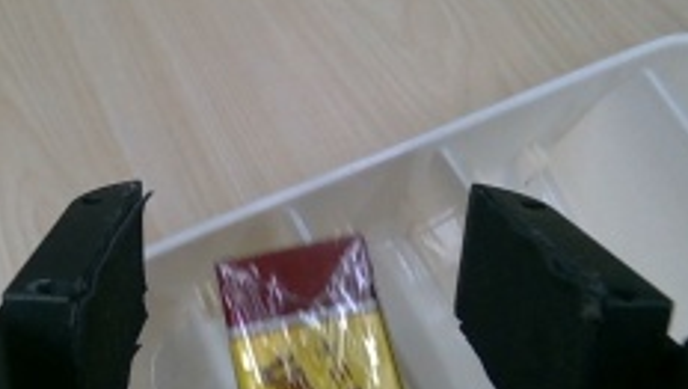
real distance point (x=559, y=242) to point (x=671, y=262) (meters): 0.158
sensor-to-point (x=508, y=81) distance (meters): 0.273
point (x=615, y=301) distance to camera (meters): 0.073
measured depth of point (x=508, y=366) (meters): 0.090
